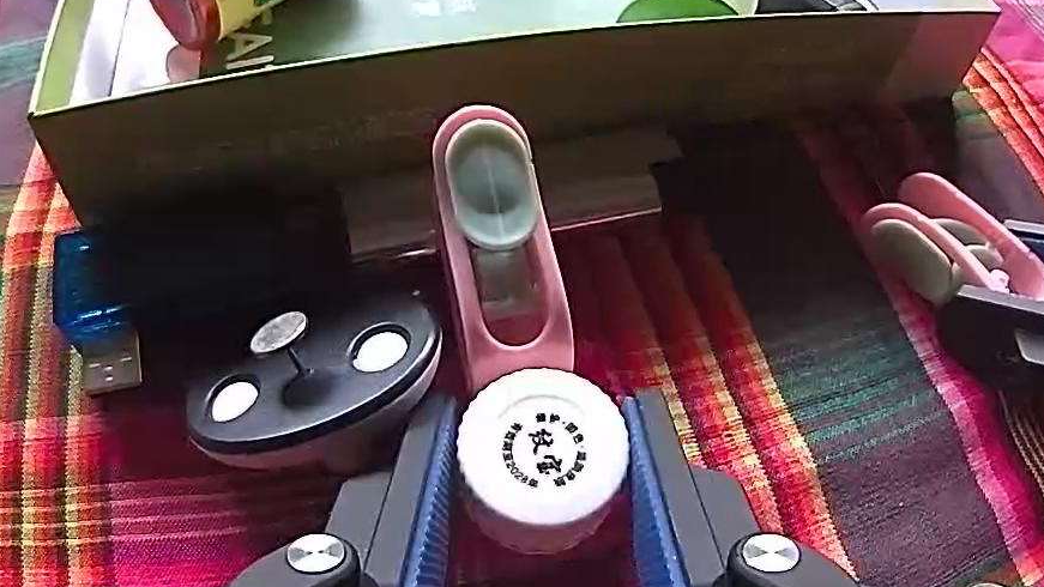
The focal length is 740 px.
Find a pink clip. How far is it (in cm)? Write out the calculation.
Location: (498, 249)
Edges: (466, 106), (521, 368)
Span in the image = √((521 − 466)² + (368 − 106)²) = 268 px
Real span ≈ 4.6 cm
Depth = focal length × real span ÷ span in the image = 740 × 4.6 ÷ 268 = 12.7 cm
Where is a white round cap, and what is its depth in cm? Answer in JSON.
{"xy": [537, 445], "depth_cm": 10.9}
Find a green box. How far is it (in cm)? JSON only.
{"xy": [125, 141], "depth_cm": 12.4}
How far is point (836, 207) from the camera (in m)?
0.17
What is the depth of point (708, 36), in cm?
15.0
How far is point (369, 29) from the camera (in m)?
0.19
